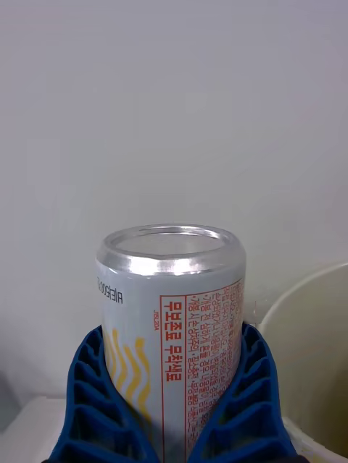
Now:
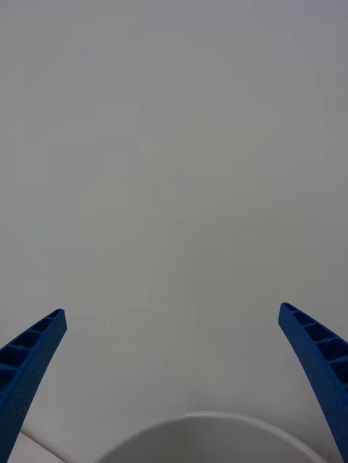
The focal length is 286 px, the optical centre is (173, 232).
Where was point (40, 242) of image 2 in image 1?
[28, 258]
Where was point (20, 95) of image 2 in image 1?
out of view
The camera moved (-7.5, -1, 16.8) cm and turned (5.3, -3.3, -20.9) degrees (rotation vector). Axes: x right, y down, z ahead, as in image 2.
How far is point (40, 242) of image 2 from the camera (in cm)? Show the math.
Match in image 1: (28, 258)
Lens distortion: small
Corrected for the turn = (28, 258) rotated by (-5.3, 3.3, 20.9) degrees = (43, 234)
Parallax in y = 234 - 242 = -8 px, too small to triangulate
Depth by eye ≈ 34.2 cm
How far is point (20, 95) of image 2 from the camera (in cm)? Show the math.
Match in image 1: out of view, so can't triangulate
Depth by eye ≈ 32.4 cm
